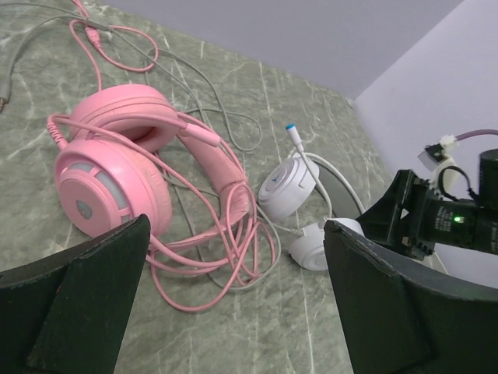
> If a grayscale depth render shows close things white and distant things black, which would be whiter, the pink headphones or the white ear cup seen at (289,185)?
the pink headphones
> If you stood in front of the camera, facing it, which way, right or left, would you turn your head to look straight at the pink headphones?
right
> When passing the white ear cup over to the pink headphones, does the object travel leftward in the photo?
yes
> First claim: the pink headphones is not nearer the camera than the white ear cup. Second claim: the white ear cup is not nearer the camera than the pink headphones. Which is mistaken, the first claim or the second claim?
the first claim
